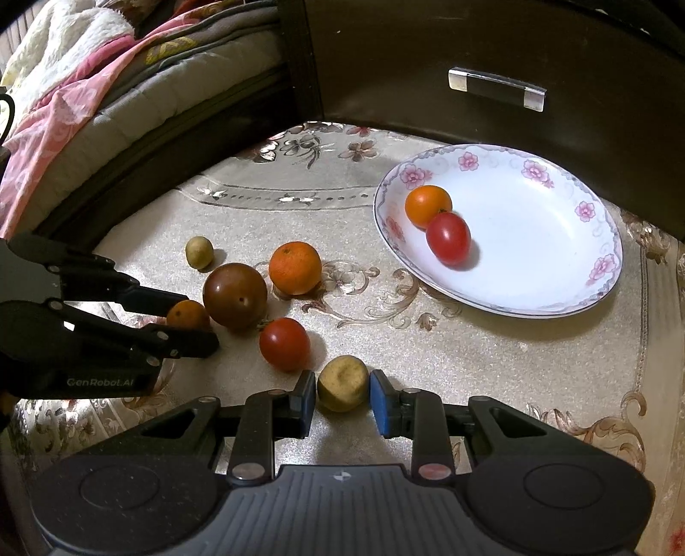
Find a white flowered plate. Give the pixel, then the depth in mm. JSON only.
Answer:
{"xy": [557, 295], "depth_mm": 164}

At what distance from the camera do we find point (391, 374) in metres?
0.171

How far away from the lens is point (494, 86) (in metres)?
0.202

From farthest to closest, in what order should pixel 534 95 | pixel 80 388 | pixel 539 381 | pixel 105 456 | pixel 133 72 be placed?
1. pixel 133 72
2. pixel 534 95
3. pixel 539 381
4. pixel 80 388
5. pixel 105 456

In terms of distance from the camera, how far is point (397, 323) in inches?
7.45

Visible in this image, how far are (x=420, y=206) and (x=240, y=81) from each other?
0.310 m

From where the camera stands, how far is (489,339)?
0.171m

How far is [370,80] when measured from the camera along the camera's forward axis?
28.9 centimetres

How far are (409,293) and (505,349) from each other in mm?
71

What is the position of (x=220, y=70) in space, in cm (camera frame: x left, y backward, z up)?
(15.0, -28.4, 27.8)

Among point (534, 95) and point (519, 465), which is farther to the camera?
point (534, 95)

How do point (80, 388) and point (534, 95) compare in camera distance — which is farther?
point (534, 95)

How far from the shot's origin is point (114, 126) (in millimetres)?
220

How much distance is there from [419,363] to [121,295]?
185 mm

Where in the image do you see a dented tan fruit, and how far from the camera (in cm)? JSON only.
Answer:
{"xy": [343, 383], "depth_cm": 13.3}

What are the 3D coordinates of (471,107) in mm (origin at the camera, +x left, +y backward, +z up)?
(-122, -246, 188)

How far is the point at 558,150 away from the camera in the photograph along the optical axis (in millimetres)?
217

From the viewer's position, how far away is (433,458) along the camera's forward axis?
0.061m

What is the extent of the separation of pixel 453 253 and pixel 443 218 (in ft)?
0.078
